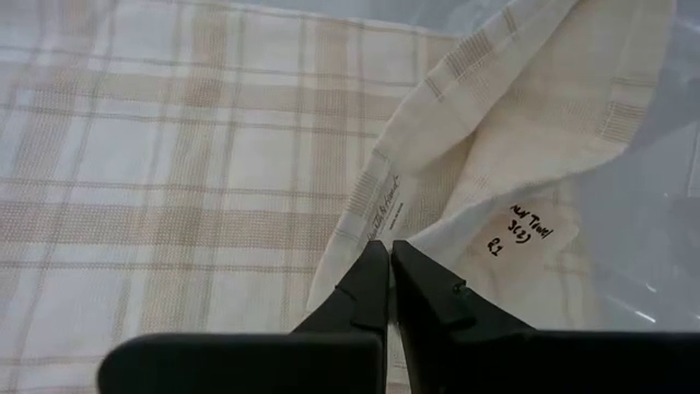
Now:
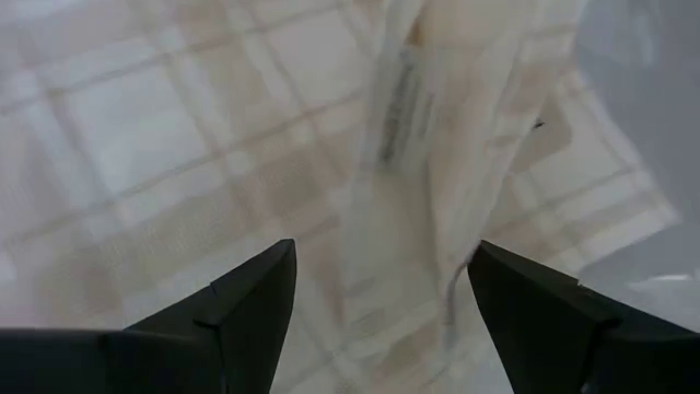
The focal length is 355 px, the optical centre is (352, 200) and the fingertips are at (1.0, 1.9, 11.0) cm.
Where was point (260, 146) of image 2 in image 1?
[321, 202]
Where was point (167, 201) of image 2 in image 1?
[251, 206]
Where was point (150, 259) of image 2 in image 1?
[222, 233]
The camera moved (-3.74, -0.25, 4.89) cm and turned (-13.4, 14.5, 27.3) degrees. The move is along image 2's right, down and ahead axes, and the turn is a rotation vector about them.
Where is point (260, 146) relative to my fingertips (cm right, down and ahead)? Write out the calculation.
Same point in image 1: (321, 202)
Lens distortion: small
With the camera's turn undone = (321, 202) rotated by (13.4, -14.5, -27.3) degrees = (212, 156)
Disparity in x = 212 − 260 = -48 px
Pixels from centre = 212 − 352 = -140 px
Depth = (focal length × move right − pixels from centre × move ahead) ÷ disparity = (355 × (-3.74) − (-140) × 4.89) ÷ (-48) = (-1327.7 − (-684.6)) ÷ (-48) = -643.1 ÷ (-48) = 13.4 cm
Right of the camera = (x − centre x) × depth ÷ focal length = (260 − 352) × 13.4 ÷ 355 = -3.5 cm
Down from the camera = (y − centre y) × depth ÷ focal length = (146 − 200) × 13.4 ÷ 355 = -2.0 cm
Offset = (right, down, depth) − fingertips = (-3.5, -2.0, 13.4) − (1.0, 1.9, 11.0) = (-4.5, -3.9, 2.4) cm
If I closed now, would that point be between the fingertips? no
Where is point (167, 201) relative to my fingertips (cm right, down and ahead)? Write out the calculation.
Same point in image 1: (251, 206)
Lens distortion: small
With the camera's turn undone = (251, 206) rotated by (13.4, -14.5, -27.3) degrees = (142, 195)
Disparity in x = 142 − 167 = -25 px
Pixels from centre = 142 − 352 = -210 px
Depth = (focal length × move right − pixels from centre × move ahead) ÷ disparity = (355 × (-3.74) − (-210) × 4.89) ÷ (-25) = (-1327.7 − (-1026.9)) ÷ (-25) = -300.8 ÷ (-25) = 12.0 cm
Right of the camera = (x − centre x) × depth ÷ focal length = (167 − 352) × 12.0 ÷ 355 = -6.3 cm
Down from the camera = (y − centre y) × depth ÷ focal length = (201 − 200) × 12.0 ÷ 355 = 0.0 cm
Offset = (right, down, depth) − fingertips = (-6.3, 0.0, 12.0) − (1.0, 1.9, 11.0) = (-7.3, -1.9, 1.0) cm
If I closed now, would that point be between the fingertips? no
